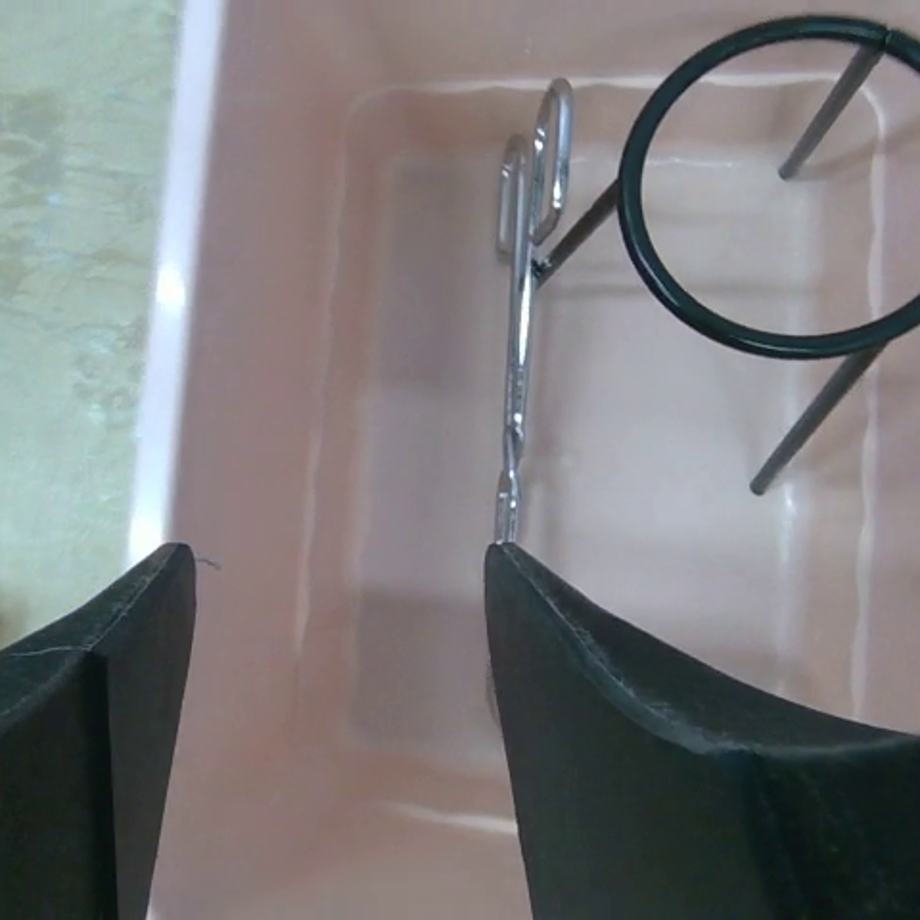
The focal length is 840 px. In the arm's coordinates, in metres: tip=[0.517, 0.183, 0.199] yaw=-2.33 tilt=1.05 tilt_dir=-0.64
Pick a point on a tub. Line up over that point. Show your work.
Tub: at (909, 593)
Spot straight below the gripper: (437, 574)
Error right in the picture ≈ 0.139 m
Error up in the picture ≈ -0.007 m
Picture right, in the arm's axes = (cos(yaw), sin(yaw)) = (cos(-2.33), sin(-2.33)) = (-0.688, -0.725)
Picture up, in the arm's axes = (-sin(yaw), cos(yaw)) = (0.725, -0.688)
Move = error right * picture right + error up * picture up = 0.139 * (-0.688, -0.725) + (-0.007) * (0.725, -0.688) = (-0.101, -0.096) m
Goal = tip + move = (0.517, 0.183) + (-0.101, -0.096) = (0.416, 0.087) m
Length of the move = sqrt((-0.101)^2 + (-0.096)^2) = 0.139 m
Already lined up (within 0.02 m)? 0.139 >= 0.02, so no
